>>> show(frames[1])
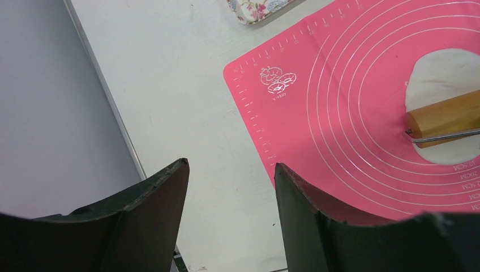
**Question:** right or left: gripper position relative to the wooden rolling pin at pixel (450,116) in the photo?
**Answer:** Left

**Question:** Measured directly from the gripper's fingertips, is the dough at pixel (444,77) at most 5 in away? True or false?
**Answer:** False

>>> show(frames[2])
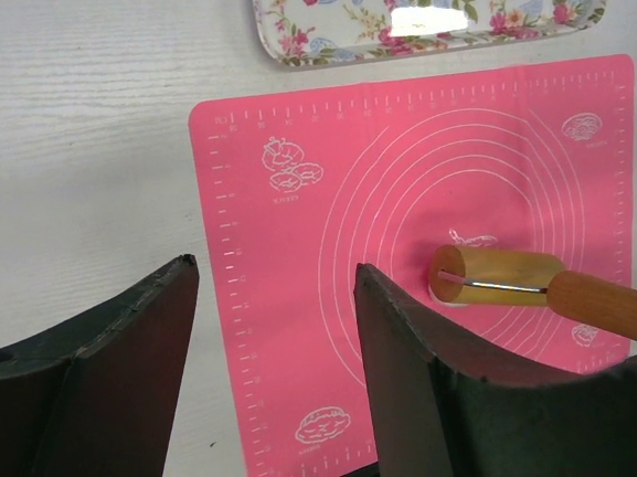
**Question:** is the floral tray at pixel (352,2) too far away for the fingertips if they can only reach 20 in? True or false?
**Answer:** False

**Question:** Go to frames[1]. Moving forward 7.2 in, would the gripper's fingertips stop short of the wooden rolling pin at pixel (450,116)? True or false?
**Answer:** False

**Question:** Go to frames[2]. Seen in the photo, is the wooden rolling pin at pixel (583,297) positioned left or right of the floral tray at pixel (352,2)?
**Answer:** Right

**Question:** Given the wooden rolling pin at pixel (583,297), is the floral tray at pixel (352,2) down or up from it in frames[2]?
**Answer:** Up

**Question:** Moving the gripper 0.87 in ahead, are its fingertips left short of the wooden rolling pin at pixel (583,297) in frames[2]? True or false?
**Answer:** True

